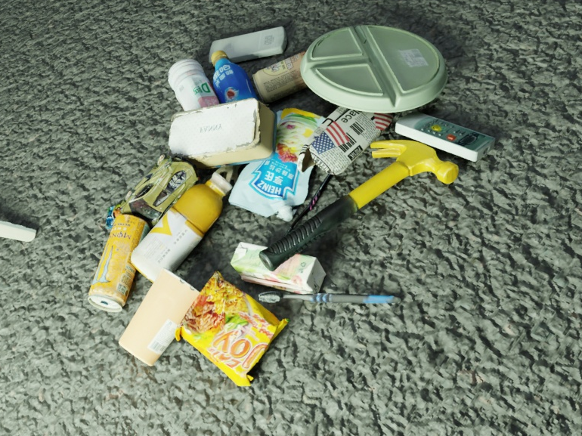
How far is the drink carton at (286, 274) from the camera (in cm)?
96.9
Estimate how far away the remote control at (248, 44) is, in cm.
129.1
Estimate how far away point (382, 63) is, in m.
1.075
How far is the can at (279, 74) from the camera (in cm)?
117.9
